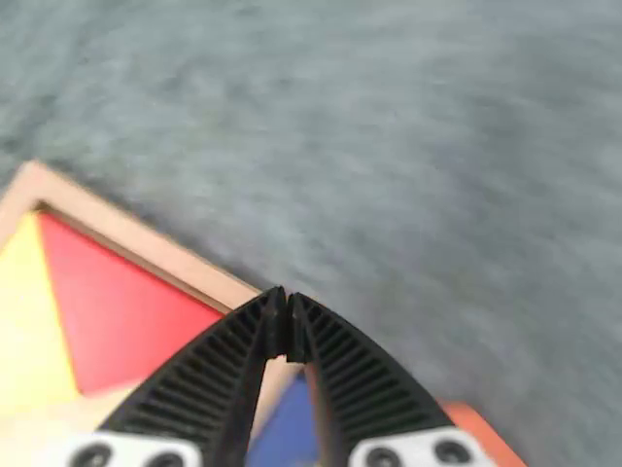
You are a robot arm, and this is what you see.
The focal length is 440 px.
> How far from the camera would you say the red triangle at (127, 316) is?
About 15.9cm.
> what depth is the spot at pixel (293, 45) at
About 17.3cm.
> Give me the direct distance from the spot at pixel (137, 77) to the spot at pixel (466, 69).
About 13.1cm.
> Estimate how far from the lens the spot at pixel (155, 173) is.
About 16.8cm.
